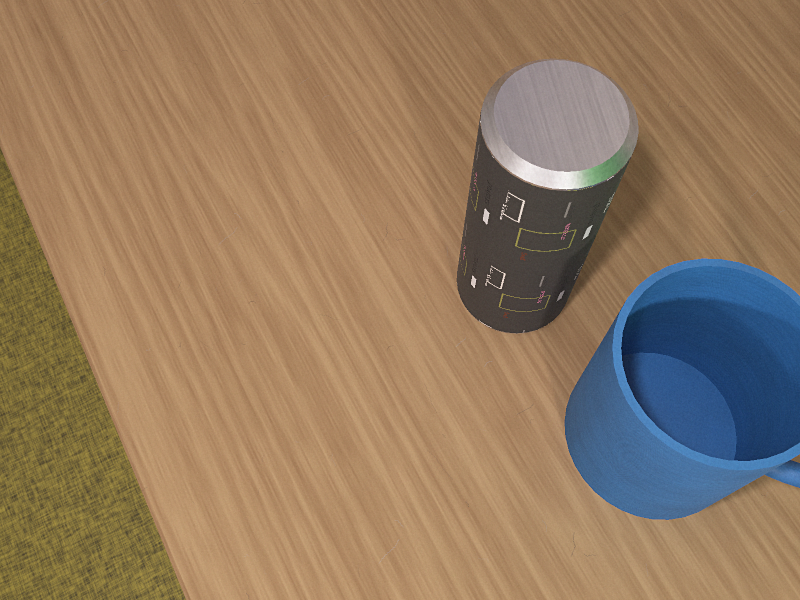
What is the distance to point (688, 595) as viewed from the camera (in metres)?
0.351

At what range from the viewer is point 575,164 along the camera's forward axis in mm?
278

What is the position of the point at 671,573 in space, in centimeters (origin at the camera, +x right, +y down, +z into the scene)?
(11.2, 11.3, 35.5)

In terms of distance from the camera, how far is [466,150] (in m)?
0.439

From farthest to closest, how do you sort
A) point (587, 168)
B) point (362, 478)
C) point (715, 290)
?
point (362, 478), point (715, 290), point (587, 168)

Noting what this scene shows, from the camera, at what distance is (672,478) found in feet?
0.999

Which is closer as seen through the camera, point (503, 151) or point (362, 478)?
point (503, 151)

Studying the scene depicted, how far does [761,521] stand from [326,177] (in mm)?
254

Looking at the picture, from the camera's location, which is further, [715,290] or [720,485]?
[715,290]

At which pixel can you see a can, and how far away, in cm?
(540, 189), 28.1 cm

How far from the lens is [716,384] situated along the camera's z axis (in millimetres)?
382

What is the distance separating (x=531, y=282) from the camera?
343 millimetres

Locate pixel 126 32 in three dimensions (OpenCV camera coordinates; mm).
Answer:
(-149, -146, 469)

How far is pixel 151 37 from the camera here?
1.535ft

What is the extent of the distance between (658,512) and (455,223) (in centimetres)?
16.3

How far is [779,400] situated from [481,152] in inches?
6.03

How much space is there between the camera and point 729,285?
1.050 feet

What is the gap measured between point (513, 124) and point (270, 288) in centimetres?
16.6
